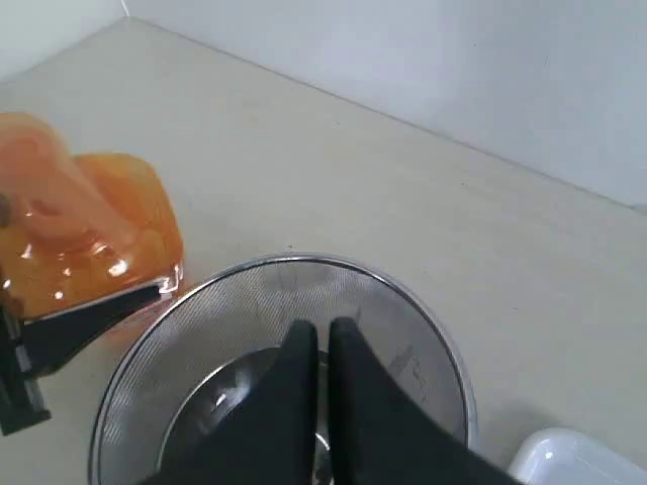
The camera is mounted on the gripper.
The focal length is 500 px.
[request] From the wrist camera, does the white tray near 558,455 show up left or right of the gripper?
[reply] Right.
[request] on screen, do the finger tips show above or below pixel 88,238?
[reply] The finger tips appear below pixel 88,238 in the picture.
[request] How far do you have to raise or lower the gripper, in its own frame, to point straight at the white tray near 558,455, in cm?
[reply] You'd move 20.2 cm down.
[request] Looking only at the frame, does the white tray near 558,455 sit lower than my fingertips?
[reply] Yes.
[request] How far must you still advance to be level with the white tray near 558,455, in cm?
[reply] The white tray near 558,455: 16.7 cm.
